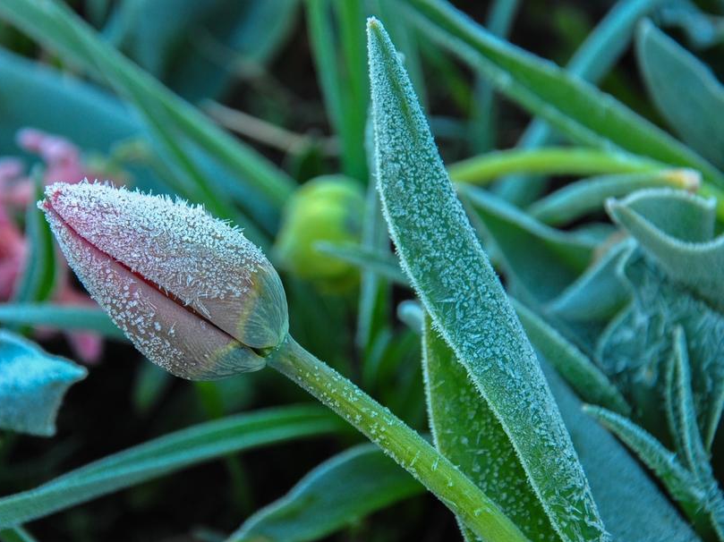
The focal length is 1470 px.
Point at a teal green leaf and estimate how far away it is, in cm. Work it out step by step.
Position in the image: (603, 190)
Edge pixels: (528, 212), (693, 171)
Apparent size = √((693 − 528)² + (212 − 171)²) = 170 px
Actual size ≈ 5.2 cm
Distance = focal length × actual size ÷ apparent size = 1470 × 5.2 ÷ 170 = 45.0 cm
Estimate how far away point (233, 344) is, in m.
0.306
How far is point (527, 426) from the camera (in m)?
0.322
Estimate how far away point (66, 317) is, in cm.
43.1
